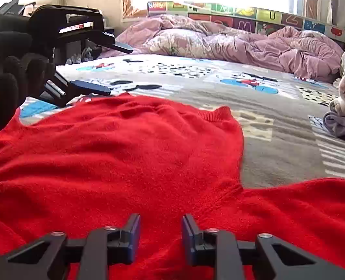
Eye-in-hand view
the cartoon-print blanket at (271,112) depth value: 47.8 centimetres.
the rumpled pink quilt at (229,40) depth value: 140.7 centimetres.
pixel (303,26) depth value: 140.8 centimetres.
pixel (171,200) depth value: 20.6 centimetres.
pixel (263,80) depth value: 87.0 centimetres.
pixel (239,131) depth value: 34.0 centimetres.
